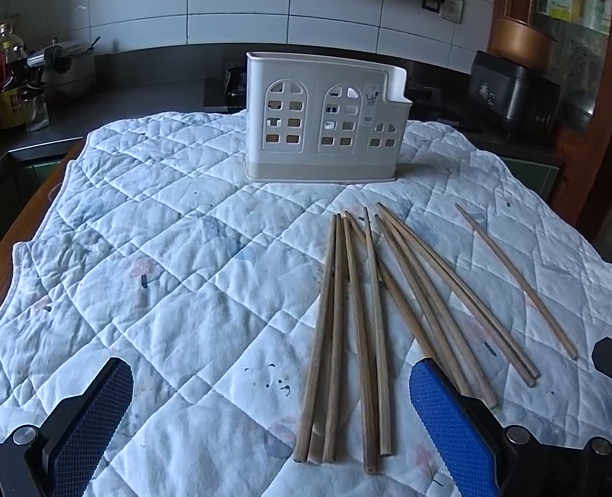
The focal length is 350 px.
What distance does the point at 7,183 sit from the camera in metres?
0.511

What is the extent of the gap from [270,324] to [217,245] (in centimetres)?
9.5

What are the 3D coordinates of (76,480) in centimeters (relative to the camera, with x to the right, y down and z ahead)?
(-5.4, 5.6, 5.6)

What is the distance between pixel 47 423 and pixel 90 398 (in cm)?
1.6

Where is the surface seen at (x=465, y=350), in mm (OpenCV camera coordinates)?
(115, 70, 220)

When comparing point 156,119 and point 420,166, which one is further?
point 156,119

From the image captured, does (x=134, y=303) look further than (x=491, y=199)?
No

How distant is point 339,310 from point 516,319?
164mm

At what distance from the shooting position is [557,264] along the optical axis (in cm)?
34.0

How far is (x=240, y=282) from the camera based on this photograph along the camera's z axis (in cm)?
25.8

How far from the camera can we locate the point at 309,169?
0.392 m

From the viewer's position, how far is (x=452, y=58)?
1151 millimetres

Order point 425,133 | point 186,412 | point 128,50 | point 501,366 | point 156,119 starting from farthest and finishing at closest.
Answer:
point 128,50, point 425,133, point 156,119, point 501,366, point 186,412

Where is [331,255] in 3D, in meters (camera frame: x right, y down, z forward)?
(0.021, 0.005, 0.285)

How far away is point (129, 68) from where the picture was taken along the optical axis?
89.1 cm

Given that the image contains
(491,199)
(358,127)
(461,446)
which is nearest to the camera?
(461,446)

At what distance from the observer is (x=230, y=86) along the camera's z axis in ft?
2.546

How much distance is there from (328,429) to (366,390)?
0.114 feet

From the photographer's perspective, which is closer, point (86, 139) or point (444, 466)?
point (444, 466)

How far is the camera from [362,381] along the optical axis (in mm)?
196

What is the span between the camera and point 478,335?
9.41 inches

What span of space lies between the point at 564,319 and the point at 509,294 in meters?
0.070

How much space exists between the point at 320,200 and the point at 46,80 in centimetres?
83.0
